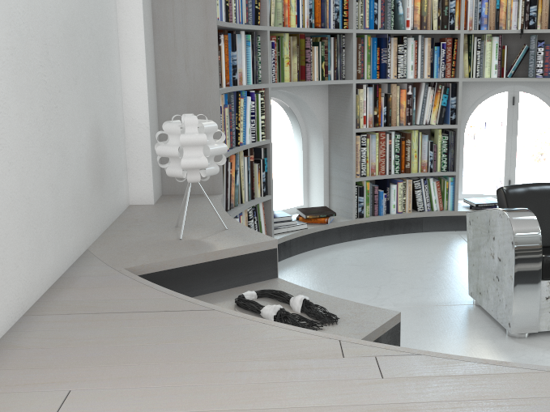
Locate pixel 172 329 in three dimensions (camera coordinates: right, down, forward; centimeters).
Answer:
(-30, 36, 210)

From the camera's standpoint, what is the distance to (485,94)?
6.20m

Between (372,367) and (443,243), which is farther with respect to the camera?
(443,243)

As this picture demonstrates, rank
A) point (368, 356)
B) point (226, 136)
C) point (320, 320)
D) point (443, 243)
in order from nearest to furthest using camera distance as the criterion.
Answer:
point (368, 356) < point (320, 320) < point (226, 136) < point (443, 243)

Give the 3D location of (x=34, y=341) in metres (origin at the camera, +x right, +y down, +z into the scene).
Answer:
(-0.66, 0.38, 2.04)

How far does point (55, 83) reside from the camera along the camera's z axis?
2.64 m

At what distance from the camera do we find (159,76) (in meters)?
4.02

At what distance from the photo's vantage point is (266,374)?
5.84ft

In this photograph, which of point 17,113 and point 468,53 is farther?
point 468,53

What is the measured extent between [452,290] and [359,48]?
2128 millimetres

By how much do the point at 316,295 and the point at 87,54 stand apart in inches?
54.9

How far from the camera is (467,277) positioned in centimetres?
475

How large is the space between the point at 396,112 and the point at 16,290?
411 cm

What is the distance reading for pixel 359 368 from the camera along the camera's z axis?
1.79 m

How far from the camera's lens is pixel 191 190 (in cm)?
415

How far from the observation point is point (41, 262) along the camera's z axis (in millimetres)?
2443

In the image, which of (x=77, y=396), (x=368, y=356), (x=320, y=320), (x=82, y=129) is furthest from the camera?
(x=82, y=129)

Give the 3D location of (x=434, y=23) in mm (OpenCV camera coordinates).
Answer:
(1274, -1462, 5665)

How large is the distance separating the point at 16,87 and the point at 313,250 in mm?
3512

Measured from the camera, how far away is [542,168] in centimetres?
3077

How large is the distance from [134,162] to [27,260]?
158cm

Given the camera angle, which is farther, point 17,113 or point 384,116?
point 384,116

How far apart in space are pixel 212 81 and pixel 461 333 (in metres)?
1.94
